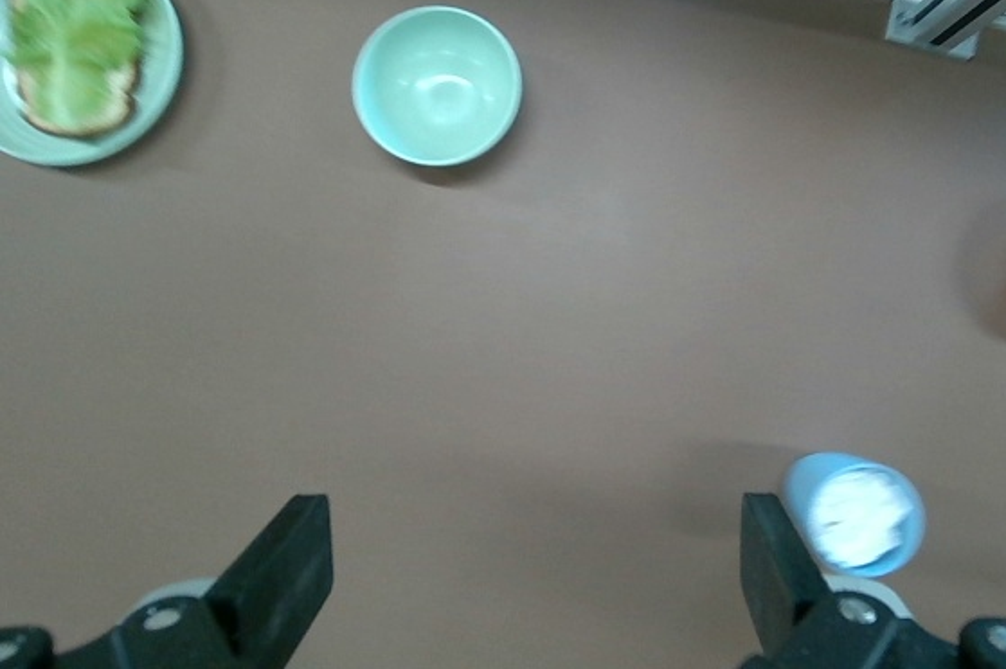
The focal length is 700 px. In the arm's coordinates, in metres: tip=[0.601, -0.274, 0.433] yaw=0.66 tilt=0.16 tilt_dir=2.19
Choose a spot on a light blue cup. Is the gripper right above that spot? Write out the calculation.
Light blue cup: pixel (810, 472)
Going straight down, the gripper lands at: (569, 352)
Error right in the picture ≈ 0.191 m
Error up in the picture ≈ -0.095 m
Picture right, in the arm's axes = (cos(yaw), sin(yaw)) = (cos(0.66), sin(0.66)) = (0.790, 0.613)
Picture up, in the arm's axes = (-sin(yaw), cos(yaw)) = (-0.613, 0.790)
Move = error right * picture right + error up * picture up = 0.191 * (0.790, 0.613) + (-0.095) * (-0.613, 0.790) = (0.209, 0.042) m
Goal = tip + move = (0.601, -0.274) + (0.209, 0.042) = (0.810, -0.232) m
Length of the move = sqrt(0.209^2 + 0.042^2) = 0.213 m
Lined up (within 0.02 m)? 0.213 >= 0.02, so no
